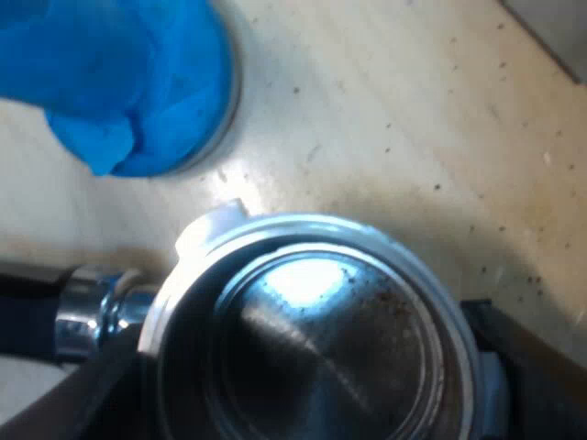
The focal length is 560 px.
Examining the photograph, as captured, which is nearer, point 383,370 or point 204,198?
point 383,370

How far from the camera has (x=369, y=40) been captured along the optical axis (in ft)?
0.41

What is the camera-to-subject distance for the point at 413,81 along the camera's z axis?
124 millimetres

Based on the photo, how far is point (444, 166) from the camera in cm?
12.3

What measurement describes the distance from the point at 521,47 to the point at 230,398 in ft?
0.31

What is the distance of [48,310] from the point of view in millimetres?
124

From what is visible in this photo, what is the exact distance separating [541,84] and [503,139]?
0.043 feet

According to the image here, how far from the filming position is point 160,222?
0.471 feet

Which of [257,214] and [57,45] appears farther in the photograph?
[257,214]

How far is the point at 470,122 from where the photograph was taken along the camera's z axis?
121 mm

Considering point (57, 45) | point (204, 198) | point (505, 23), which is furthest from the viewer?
point (204, 198)

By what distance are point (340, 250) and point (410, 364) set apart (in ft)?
0.09

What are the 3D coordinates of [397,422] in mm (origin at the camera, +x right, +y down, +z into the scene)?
(19, 37, 110)

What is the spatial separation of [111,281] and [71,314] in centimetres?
1.1

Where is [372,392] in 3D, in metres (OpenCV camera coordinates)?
(0.014, 0.032, 0.111)

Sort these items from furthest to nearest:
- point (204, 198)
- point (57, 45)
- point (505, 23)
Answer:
1. point (204, 198)
2. point (505, 23)
3. point (57, 45)

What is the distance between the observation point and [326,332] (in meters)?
0.11

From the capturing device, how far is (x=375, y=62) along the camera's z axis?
12.6 centimetres

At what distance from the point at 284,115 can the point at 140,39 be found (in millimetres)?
36

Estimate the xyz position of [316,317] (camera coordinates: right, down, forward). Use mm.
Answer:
(3, 18, 112)

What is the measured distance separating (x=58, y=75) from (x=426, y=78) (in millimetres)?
74

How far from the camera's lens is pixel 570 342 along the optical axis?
0.388 feet

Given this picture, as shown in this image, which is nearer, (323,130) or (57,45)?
(57,45)
